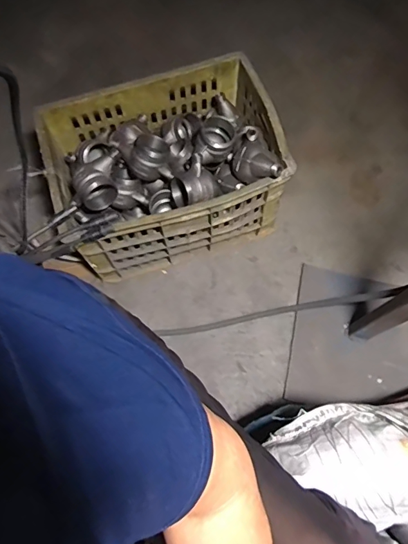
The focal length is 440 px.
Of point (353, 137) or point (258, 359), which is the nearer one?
point (258, 359)

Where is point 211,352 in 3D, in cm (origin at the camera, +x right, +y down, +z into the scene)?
(1.8, 19.9, 107.2)

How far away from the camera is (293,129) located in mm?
1324

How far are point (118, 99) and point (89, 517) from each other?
0.94 metres

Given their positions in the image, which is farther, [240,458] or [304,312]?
[304,312]

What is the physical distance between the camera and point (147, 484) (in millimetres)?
204

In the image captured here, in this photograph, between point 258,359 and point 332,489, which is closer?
point 332,489

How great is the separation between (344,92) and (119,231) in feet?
2.96

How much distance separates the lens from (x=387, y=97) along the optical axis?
1.33m

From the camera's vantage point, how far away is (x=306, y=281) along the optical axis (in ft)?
3.65

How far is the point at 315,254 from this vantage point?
114.0 cm

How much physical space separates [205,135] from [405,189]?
1.997 feet

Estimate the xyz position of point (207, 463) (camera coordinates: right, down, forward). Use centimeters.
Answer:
(0.2, 12.0, 27.2)

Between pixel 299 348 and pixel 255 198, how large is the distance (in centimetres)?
38.4

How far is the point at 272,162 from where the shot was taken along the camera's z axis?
882mm

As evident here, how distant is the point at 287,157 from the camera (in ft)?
2.98

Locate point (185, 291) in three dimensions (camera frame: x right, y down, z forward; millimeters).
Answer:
(-47, 51, 1129)

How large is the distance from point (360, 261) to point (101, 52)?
45.32 inches

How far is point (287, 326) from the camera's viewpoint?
1.08m

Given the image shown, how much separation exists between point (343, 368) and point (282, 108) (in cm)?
82.3

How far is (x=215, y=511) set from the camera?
0.34 m

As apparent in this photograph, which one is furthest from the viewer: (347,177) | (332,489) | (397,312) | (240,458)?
(347,177)

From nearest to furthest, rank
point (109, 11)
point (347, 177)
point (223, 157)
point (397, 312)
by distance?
point (397, 312) → point (223, 157) → point (347, 177) → point (109, 11)
